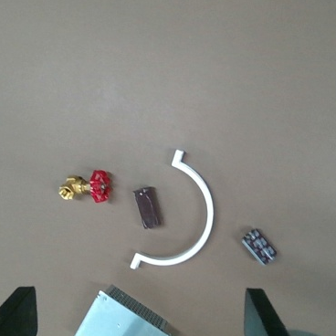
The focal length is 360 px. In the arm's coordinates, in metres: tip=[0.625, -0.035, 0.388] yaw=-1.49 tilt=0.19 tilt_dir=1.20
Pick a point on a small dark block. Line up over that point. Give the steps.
Small dark block: at (259, 246)
Spot straight below the gripper: (200, 211)
Error right in the picture ≈ 0.086 m
Error up in the picture ≈ -0.048 m
Picture right, in the arm's axes = (cos(yaw), sin(yaw)) = (cos(-1.49), sin(-1.49)) = (0.081, -0.997)
Picture up, in the arm's axes = (-sin(yaw), cos(yaw)) = (0.997, 0.081)
Move = error right × picture right + error up × picture up = 0.086 × (0.081, -0.997) + (-0.048) × (0.997, 0.081) = (-0.041, -0.090) m
New position = tip + move = (0.625, -0.035) + (-0.041, -0.090) = (0.584, -0.125) m
Distance to move = √((-0.041)² + (-0.090)²) = 0.099 m
Already lined up (within 0.02 m)? 0.099 ≥ 0.02, so no
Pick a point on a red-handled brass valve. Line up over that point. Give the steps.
Red-handled brass valve: at (89, 188)
Spot straight below the gripper: (200, 211)
Error right in the picture ≈ -0.172 m
Error up in the picture ≈ 0.039 m
Picture right, in the arm's axes = (cos(yaw), sin(yaw)) = (cos(-1.49), sin(-1.49)) = (0.081, -0.997)
Picture up, in the arm's axes = (-sin(yaw), cos(yaw)) = (0.997, 0.081)
Move = error right × picture right + error up × picture up = -0.172 × (0.081, -0.997) + 0.039 × (0.997, 0.081) = (0.025, 0.175) m
New position = tip + move = (0.625, -0.035) + (0.025, 0.175) = (0.650, 0.140) m
Distance to move = √(0.025² + 0.175²) = 0.177 m
Already lined up (within 0.02 m)? 0.177 ≥ 0.02, so no
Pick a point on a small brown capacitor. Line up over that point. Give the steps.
Small brown capacitor: at (149, 207)
Spot straight below the gripper: (200, 211)
Error right in the picture ≈ -0.077 m
Error up in the picture ≈ 0.008 m
Picture right, in the arm's axes = (cos(yaw), sin(yaw)) = (cos(-1.49), sin(-1.49)) = (0.081, -0.997)
Picture up, in the arm's axes = (-sin(yaw), cos(yaw)) = (0.997, 0.081)
Move = error right × picture right + error up × picture up = -0.077 × (0.081, -0.997) + 0.008 × (0.997, 0.081) = (0.002, 0.077) m
New position = tip + move = (0.625, -0.035) + (0.002, 0.077) = (0.627, 0.042) m
Distance to move = √(0.002² + 0.077²) = 0.077 m
Already lined up (within 0.02 m)? 0.077 ≥ 0.02, so no
